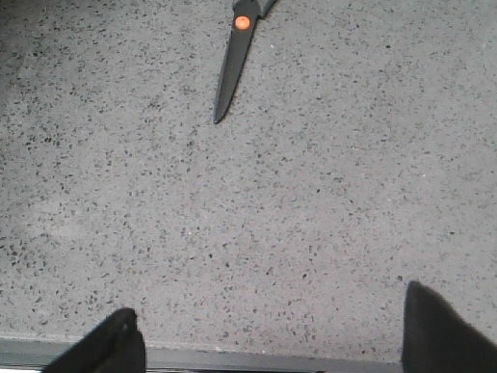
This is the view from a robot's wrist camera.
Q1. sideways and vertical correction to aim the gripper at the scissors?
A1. 13 mm to the left, then 85 mm up

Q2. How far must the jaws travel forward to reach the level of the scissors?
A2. around 259 mm

